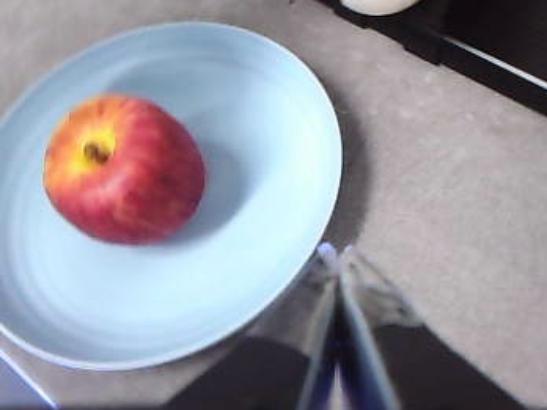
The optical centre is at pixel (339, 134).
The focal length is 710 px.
In cm, what is the displacement from the camera's optical center to the apple? Use the axes x right, y down, z forward. Answer: (-9.9, 1.4, 32.4)
